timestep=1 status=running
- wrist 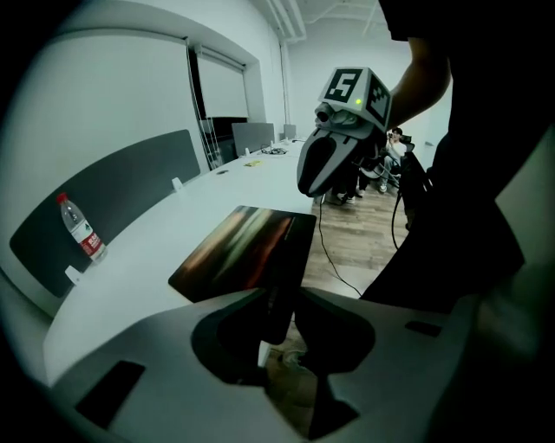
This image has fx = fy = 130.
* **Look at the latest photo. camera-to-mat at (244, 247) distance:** 232 mm
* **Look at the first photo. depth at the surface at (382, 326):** 37 mm
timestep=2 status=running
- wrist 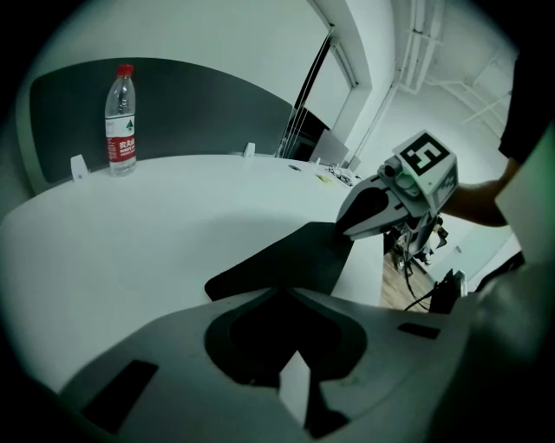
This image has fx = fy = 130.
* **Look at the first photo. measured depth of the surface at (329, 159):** 166 mm
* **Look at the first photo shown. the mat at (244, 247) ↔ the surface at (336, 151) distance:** 216 mm
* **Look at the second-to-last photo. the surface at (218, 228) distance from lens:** 278 mm
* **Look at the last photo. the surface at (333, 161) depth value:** 1157 mm
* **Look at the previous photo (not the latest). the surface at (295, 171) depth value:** 558 mm
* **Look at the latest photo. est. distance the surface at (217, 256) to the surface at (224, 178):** 216 mm
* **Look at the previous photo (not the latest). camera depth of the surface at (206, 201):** 404 mm
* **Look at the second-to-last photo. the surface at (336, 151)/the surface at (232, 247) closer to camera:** the surface at (336, 151)
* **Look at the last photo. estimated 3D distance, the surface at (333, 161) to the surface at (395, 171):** 1202 mm
